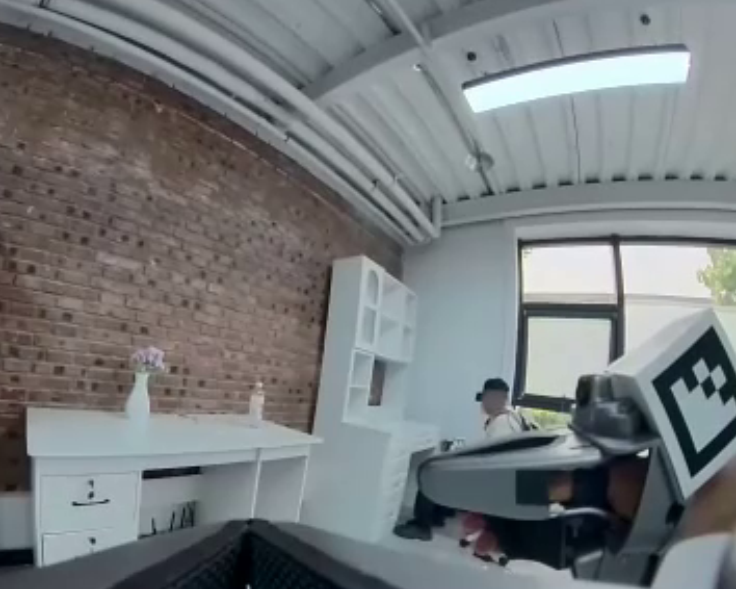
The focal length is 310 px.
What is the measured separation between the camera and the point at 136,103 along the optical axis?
1.29 m

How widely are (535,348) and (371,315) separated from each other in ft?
6.36

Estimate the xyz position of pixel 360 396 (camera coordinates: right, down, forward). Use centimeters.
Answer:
(-2.9, 72.9, 224.8)

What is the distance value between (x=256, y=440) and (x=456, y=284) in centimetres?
271.8

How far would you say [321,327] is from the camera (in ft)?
7.81

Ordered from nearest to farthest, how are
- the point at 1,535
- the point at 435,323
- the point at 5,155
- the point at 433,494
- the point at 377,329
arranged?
the point at 433,494, the point at 1,535, the point at 5,155, the point at 377,329, the point at 435,323

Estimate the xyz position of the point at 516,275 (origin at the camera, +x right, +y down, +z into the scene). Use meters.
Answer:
(1.441, -0.212, 3.217)

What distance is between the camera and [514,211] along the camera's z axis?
3291mm

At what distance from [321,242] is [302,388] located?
44.15 inches

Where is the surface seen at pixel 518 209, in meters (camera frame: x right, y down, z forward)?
(1.499, -0.858, 3.278)

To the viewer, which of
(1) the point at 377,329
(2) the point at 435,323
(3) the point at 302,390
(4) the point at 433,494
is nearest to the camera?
(4) the point at 433,494

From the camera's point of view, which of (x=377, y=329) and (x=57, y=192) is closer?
(x=57, y=192)

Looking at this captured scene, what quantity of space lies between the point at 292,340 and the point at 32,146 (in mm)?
1839

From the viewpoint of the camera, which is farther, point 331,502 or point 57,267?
point 331,502

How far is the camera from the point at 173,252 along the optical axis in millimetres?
1403

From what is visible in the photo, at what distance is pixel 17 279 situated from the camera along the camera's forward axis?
2.451 feet

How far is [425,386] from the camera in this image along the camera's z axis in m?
3.13

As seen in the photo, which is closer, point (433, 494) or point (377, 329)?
point (433, 494)

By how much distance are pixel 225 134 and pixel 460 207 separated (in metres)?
2.51

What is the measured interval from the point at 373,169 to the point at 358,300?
988 millimetres

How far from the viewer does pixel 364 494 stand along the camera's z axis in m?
1.76

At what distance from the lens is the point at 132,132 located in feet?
4.15

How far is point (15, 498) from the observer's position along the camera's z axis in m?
0.52
